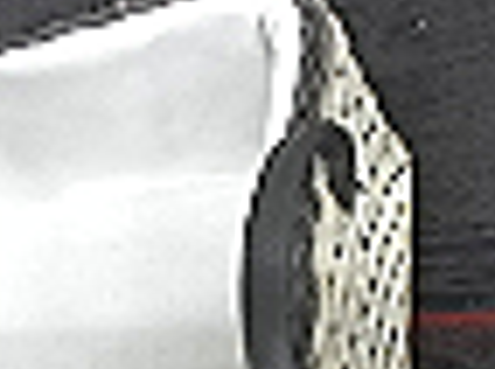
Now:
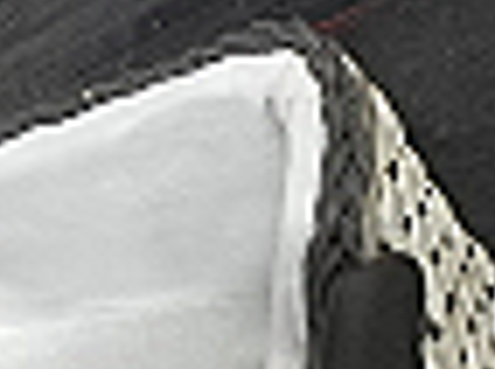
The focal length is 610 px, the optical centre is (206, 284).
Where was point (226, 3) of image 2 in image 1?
out of view
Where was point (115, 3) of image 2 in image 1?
out of view
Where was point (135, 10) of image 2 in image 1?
out of view
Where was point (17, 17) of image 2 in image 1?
out of view
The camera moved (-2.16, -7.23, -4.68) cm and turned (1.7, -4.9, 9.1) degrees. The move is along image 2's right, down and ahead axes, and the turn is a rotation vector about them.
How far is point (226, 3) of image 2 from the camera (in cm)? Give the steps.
In image 1: out of view, so can't triangulate
Estimated depth ~ 58.1 cm
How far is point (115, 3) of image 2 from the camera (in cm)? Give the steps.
In image 1: out of view, so can't triangulate
Estimated depth ~ 67.5 cm
